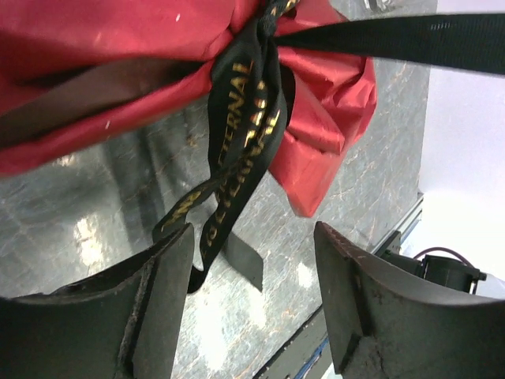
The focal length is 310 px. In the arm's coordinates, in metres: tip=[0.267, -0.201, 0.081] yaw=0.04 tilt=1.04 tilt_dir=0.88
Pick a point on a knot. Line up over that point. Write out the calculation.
Knot: pixel (268, 25)
Spot straight below the gripper: (167, 206)
Error right in the image: about 0.001 m
Error up in the image: about 0.090 m
Image right, in the arm's axes = (cos(yaw), sin(yaw)) = (cos(0.04), sin(0.04)) = (0.999, 0.040)
Image up, in the arm's axes = (-sin(yaw), cos(yaw)) = (-0.040, 0.999)
Move = error right * image right + error up * image up = 0.001 * (0.999, 0.040) + 0.090 * (-0.040, 0.999) = (-0.003, 0.090) m
New position = tip + move = (0.267, -0.201) + (-0.003, 0.090) = (0.264, -0.111) m
Length of the move = sqrt((-0.003)^2 + 0.090^2) = 0.090 m
Lined up before moving (within 0.02 m)? 0.090 >= 0.02, so no
